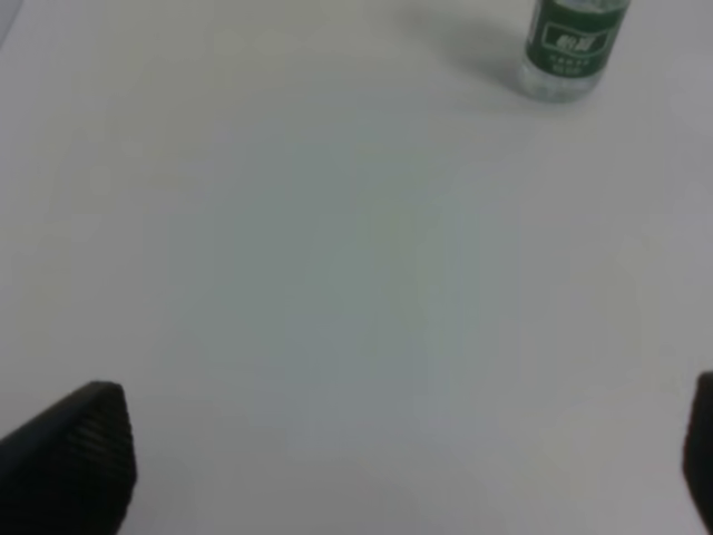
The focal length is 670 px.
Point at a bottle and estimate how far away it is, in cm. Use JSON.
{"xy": [573, 32], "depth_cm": 41.1}
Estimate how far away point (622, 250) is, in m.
0.410
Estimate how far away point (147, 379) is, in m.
0.346
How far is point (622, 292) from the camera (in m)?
0.390
